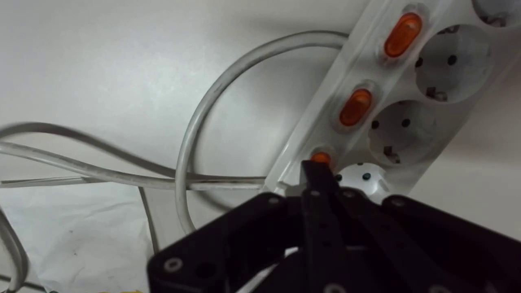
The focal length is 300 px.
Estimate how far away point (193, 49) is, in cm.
20.1
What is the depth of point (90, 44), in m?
0.202
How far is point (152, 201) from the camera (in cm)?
25.7
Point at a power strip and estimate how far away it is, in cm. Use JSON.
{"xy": [429, 52], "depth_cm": 16.8}
